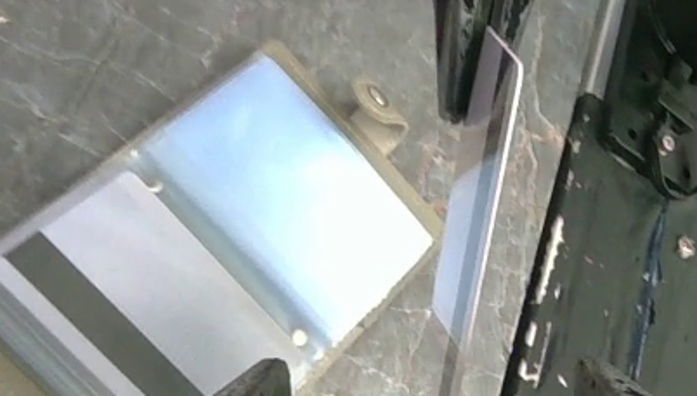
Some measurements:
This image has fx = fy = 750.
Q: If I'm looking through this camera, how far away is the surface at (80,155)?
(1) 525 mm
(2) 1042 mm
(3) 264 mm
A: 3
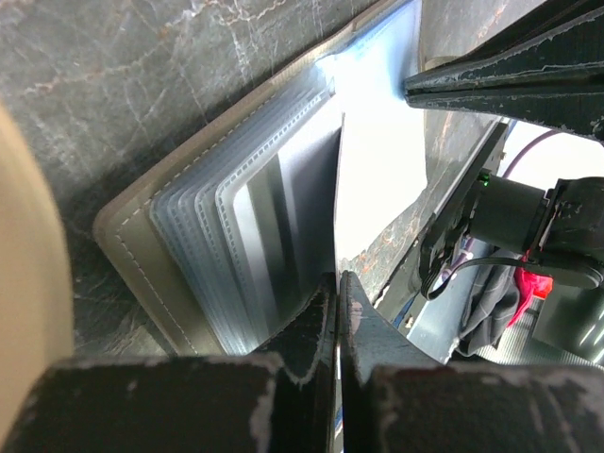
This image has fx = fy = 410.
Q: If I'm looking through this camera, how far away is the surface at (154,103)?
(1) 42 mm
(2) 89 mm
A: 2
